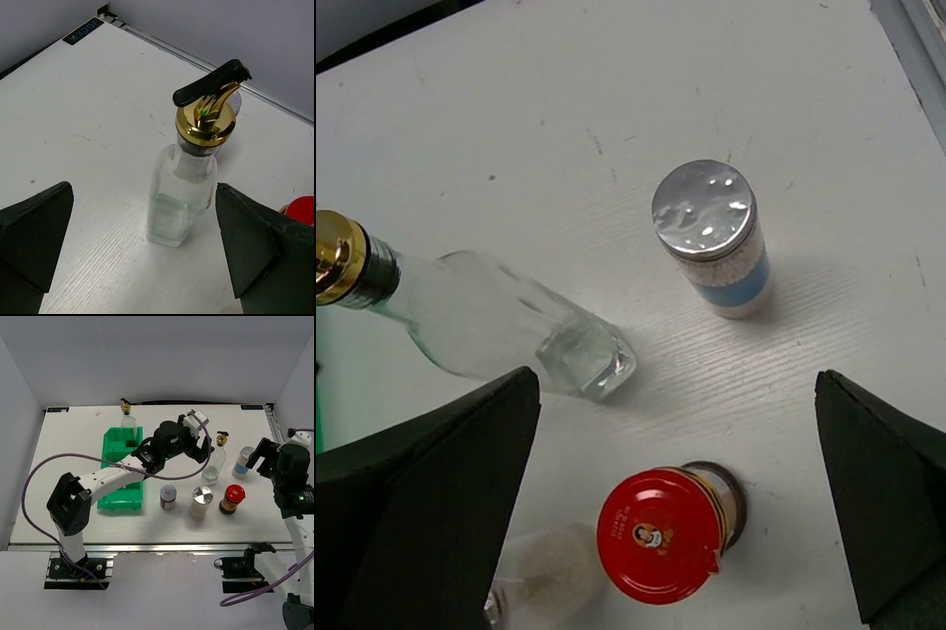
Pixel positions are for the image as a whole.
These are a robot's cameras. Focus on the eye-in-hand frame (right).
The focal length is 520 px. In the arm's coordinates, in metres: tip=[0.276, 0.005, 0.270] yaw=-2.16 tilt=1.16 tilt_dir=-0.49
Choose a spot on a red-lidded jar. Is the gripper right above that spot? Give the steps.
Red-lidded jar: pixel (665, 531)
Going straight down, the gripper lands at: (766, 428)
Error right in the image ≈ -0.039 m
Error up in the image ≈ -0.059 m
Image right, in the arm's axes = (cos(yaw), sin(yaw)) = (cos(-2.16), sin(-2.16)) = (-0.556, -0.831)
Image up, in the arm's axes = (-sin(yaw), cos(yaw)) = (0.831, -0.556)
Move = error right × image right + error up × image up = -0.039 × (-0.556, -0.831) + (-0.059) × (0.831, -0.556) = (-0.027, 0.065) m
Target = tip + move = (0.276, 0.005) + (-0.027, 0.065) = (0.249, 0.070) m
Length of the move = √((-0.027)² + 0.065²) = 0.070 m
Lined up (within 0.02 m)? 0.070 ≥ 0.02, so no
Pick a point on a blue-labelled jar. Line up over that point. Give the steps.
Blue-labelled jar: pixel (710, 241)
Going straight down, the gripper lands at: (766, 428)
Error right in the image ≈ -0.013 m
Error up in the image ≈ 0.091 m
Image right, in the arm's axes = (cos(yaw), sin(yaw)) = (cos(-2.16), sin(-2.16)) = (-0.556, -0.831)
Image up, in the arm's axes = (-sin(yaw), cos(yaw)) = (0.831, -0.556)
Move = error right × image right + error up × image up = -0.013 × (-0.556, -0.831) + 0.091 × (0.831, -0.556) = (0.083, -0.040) m
Target = tip + move = (0.276, 0.005) + (0.083, -0.040) = (0.359, -0.035) m
Length of the move = √(0.083² + (-0.040)²) = 0.092 m
Lined up to begin with (within 0.02 m)? 0.092 ≥ 0.02, so no
